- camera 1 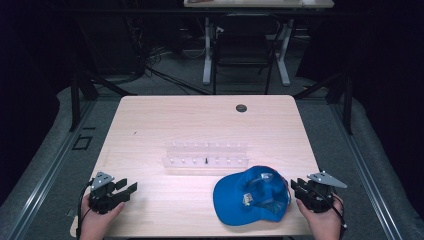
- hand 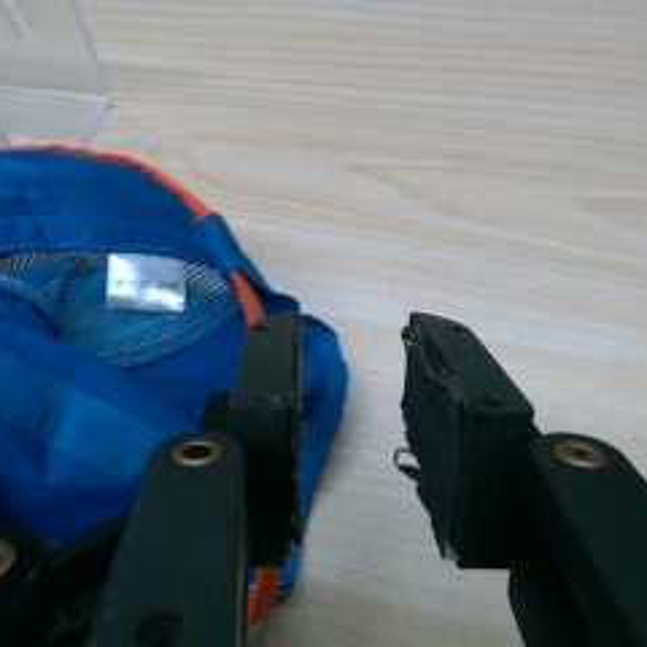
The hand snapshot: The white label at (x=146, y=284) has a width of 2.5 cm.
